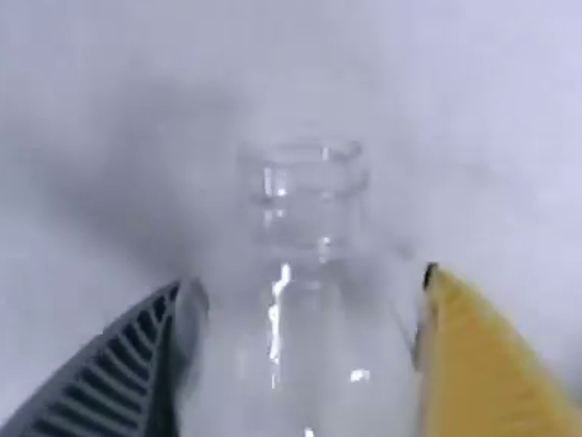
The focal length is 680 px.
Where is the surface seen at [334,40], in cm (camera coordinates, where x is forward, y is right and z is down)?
(12.6, 0.8, -3.3)

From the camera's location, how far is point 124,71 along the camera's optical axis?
0.416 feet

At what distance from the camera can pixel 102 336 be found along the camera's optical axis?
126 mm

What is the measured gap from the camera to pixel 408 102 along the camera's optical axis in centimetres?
13.2

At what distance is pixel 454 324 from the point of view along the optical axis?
129 mm

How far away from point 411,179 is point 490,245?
0.90 inches

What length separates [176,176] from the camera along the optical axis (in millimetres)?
135

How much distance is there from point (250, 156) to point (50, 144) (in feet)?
0.128

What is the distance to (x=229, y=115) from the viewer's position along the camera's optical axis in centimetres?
13.1

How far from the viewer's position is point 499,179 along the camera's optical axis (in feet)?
0.458

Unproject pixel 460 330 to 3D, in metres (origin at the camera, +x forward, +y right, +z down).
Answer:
(0.127, 0.031, 0.020)

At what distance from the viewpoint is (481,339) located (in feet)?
0.411

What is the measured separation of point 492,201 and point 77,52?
0.286ft

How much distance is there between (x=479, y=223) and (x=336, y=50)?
0.047 meters

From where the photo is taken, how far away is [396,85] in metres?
0.131

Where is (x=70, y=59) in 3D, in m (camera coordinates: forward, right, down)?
(0.125, -0.041, -0.030)

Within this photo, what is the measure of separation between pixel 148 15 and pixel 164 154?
0.089 ft
